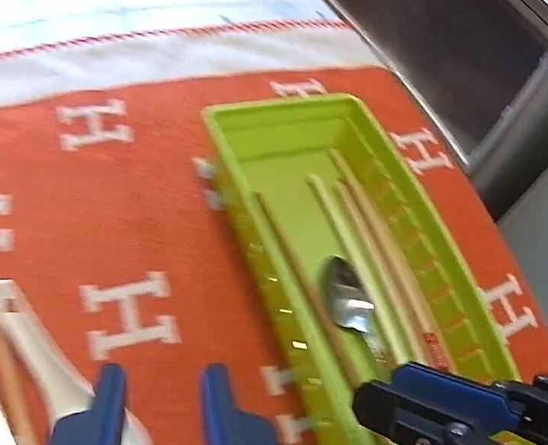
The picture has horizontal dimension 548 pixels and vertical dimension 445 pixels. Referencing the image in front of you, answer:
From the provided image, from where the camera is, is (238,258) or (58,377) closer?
(58,377)

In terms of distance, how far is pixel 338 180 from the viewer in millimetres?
337

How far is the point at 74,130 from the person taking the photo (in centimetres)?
30.8

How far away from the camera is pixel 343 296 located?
270mm

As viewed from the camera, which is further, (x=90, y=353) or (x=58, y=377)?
(x=90, y=353)

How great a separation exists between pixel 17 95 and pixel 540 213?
73.0cm

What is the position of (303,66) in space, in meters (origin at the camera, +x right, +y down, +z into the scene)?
(0.031, -0.144, 0.417)

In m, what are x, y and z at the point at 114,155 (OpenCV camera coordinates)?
(-0.108, -0.047, 0.303)

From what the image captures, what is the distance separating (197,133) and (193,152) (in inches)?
0.79

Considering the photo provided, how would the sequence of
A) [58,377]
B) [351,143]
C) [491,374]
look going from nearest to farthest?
[58,377] → [491,374] → [351,143]

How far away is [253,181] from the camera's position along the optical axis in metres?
0.318

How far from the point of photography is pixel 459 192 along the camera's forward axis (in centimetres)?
37.7

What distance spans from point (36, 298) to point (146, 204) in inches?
3.65

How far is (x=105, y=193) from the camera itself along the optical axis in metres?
0.285

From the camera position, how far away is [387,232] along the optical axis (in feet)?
1.045

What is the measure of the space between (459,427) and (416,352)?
143mm

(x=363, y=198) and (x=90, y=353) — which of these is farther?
(x=363, y=198)

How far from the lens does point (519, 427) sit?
0.157 metres

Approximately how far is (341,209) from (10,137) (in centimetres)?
24.1

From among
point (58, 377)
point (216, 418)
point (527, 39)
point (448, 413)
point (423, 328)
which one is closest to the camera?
point (216, 418)

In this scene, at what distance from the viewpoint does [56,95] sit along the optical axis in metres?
0.323

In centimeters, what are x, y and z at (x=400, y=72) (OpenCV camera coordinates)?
(25.6, -28.9, 85.8)

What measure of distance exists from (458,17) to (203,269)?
2.250 ft
